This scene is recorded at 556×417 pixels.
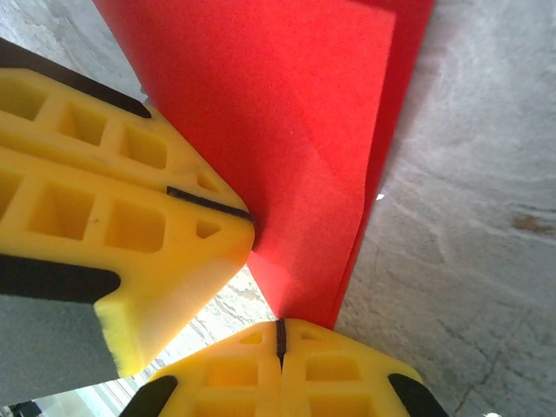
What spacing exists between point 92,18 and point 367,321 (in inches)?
4.38

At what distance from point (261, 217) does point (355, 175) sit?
0.090 ft

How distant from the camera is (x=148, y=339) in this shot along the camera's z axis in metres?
0.06

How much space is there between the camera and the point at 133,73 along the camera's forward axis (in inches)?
3.76

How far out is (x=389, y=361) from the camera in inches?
2.59

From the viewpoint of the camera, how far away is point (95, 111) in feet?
0.24

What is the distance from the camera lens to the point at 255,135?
0.07 meters

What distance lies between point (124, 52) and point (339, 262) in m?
0.08

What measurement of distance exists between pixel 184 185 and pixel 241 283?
0.128 feet

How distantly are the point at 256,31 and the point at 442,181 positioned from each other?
1.70 inches

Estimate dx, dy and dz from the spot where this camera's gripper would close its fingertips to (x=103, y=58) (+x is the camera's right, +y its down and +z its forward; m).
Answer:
(-0.054, -0.081, 0.008)

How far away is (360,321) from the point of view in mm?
77

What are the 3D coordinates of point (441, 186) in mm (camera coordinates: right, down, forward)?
(27, -4, 56)

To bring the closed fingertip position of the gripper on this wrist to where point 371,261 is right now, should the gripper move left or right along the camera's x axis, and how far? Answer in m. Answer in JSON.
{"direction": "right", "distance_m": 0.018}

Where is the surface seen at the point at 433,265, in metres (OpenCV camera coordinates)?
(0.028, 0.010, 0.062)

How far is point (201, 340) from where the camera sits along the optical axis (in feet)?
0.43

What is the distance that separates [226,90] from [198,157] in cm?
1.9

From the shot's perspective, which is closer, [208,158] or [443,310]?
[443,310]

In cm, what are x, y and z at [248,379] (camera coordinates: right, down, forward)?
(-0.7, 3.6, 7.2)

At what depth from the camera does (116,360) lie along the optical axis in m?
0.07

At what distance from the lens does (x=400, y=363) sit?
66 mm

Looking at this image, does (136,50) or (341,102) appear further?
(136,50)

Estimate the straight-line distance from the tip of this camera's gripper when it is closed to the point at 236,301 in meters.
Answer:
0.02

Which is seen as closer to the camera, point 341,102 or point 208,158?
point 341,102

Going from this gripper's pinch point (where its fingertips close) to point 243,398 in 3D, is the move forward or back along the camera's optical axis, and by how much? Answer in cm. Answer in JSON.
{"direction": "back", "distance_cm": 3.5}
